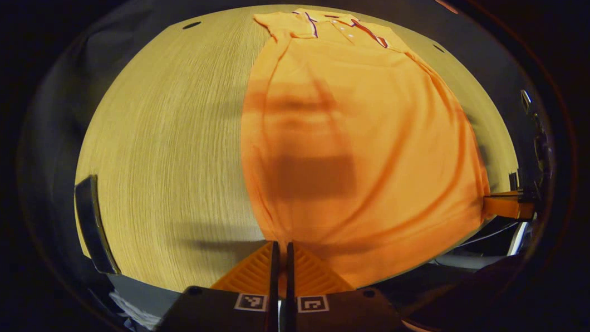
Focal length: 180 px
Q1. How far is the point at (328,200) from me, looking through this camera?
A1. ~156 mm

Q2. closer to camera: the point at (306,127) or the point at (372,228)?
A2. the point at (372,228)

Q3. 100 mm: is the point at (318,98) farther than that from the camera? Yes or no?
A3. yes

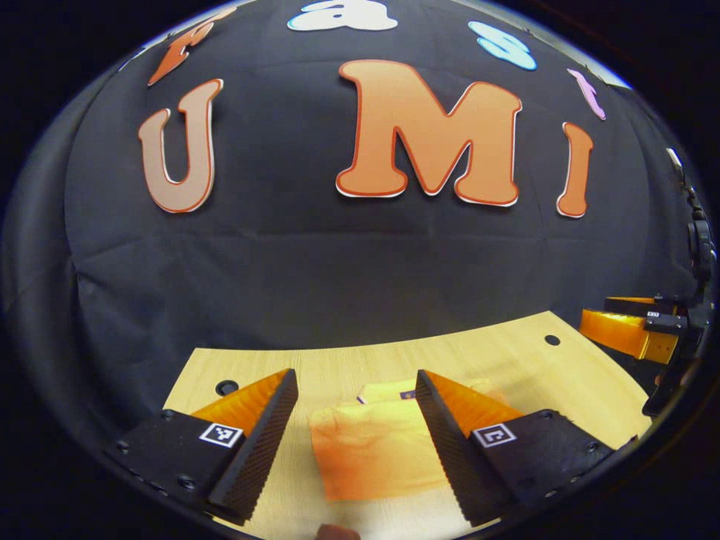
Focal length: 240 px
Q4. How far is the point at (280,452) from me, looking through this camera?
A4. ~276 mm

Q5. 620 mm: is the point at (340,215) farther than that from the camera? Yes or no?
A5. no

